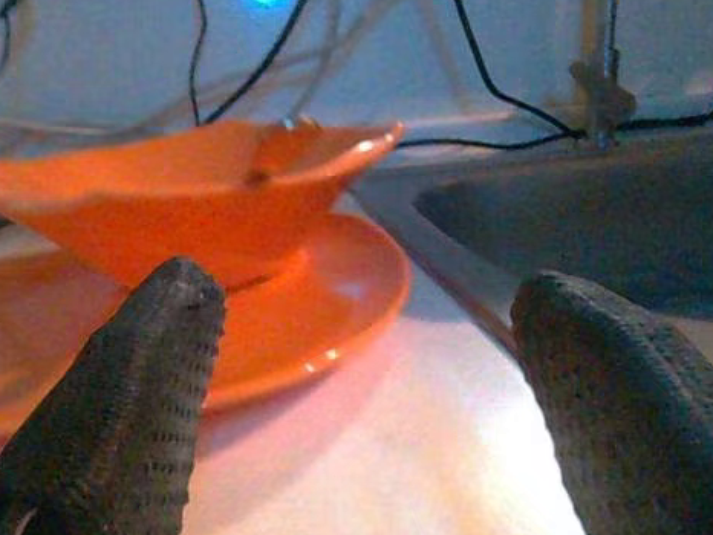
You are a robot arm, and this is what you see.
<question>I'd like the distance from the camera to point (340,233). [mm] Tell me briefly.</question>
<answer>Roughly 347 mm from the viewpoint.</answer>
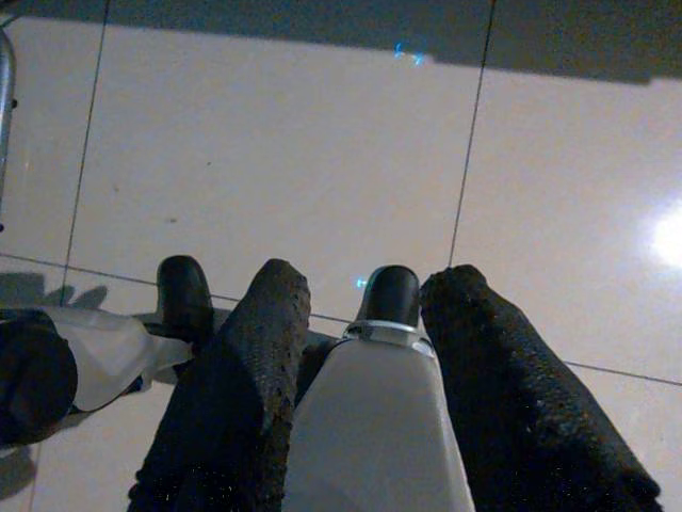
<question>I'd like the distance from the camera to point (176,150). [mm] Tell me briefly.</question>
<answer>Roughly 634 mm from the viewpoint.</answer>
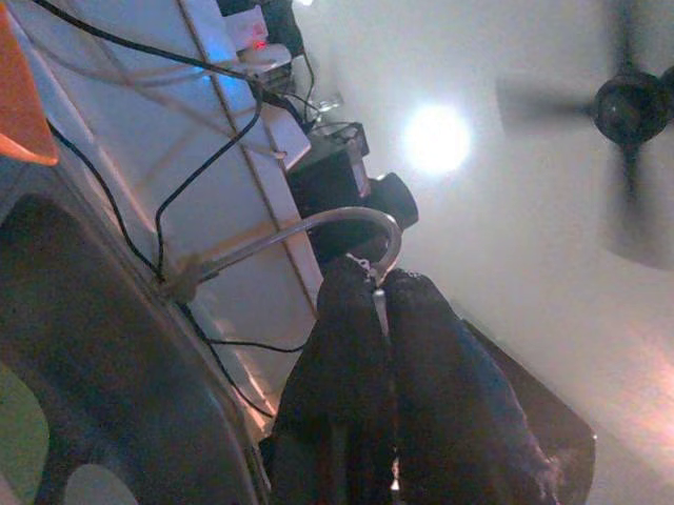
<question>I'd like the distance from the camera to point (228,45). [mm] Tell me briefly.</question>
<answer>Roughly 507 mm from the viewpoint.</answer>
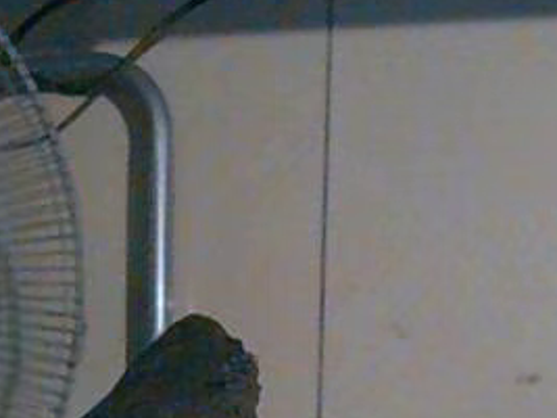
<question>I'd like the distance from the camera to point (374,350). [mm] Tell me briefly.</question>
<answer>Roughly 654 mm from the viewpoint.</answer>
